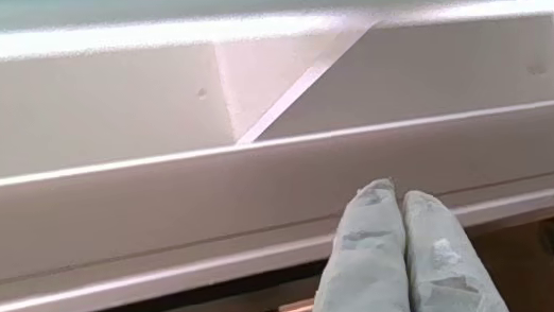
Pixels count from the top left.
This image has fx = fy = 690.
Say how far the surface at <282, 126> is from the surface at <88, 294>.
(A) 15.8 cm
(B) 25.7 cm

B

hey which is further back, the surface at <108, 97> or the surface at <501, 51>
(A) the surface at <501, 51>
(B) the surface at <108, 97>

A

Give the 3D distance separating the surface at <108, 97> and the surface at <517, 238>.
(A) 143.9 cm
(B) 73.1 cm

B

